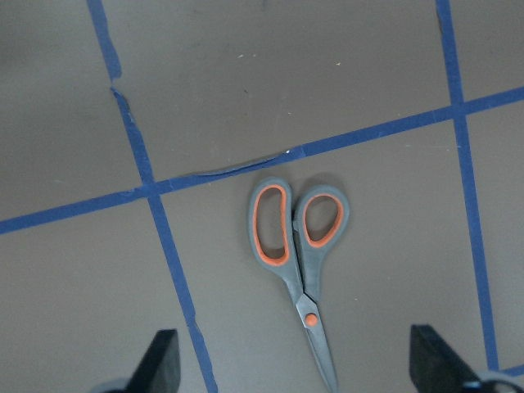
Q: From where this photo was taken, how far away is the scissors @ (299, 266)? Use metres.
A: 0.299 meters
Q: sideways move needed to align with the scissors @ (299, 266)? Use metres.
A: 0.015 meters to the right
